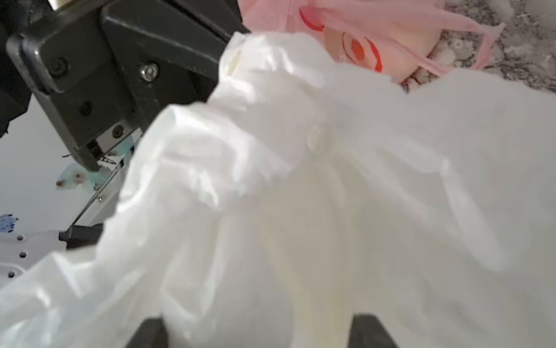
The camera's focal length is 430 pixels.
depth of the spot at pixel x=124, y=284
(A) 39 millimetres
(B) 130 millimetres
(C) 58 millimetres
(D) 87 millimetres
(D)
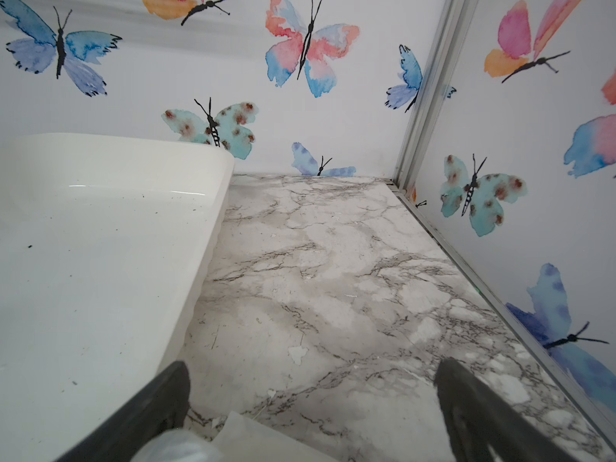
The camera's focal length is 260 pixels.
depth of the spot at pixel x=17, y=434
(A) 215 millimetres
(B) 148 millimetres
(B)
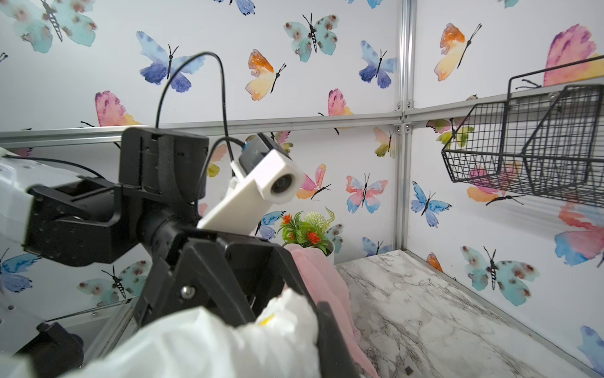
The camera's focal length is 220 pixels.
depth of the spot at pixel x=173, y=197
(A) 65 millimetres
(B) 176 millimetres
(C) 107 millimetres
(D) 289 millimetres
(B)
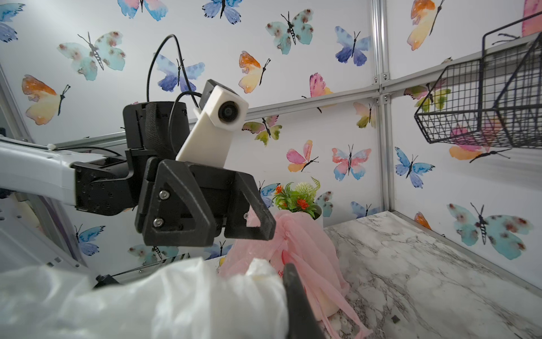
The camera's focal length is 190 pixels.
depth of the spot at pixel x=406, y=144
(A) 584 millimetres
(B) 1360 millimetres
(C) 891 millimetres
(A)
